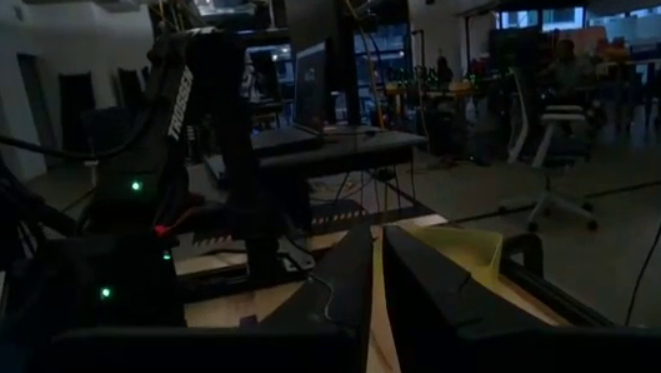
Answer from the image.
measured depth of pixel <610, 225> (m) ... 2.69
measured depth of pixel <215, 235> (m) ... 0.93
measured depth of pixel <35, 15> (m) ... 4.52
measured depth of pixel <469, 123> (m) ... 4.67
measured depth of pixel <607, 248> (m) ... 2.39
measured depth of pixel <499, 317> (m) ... 0.06
